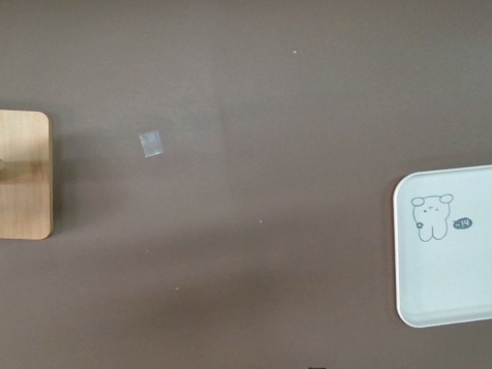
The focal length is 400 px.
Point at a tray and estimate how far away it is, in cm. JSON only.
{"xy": [467, 223], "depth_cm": 55.4}
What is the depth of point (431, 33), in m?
0.516
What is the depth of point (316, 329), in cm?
56.2
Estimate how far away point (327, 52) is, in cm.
51.1
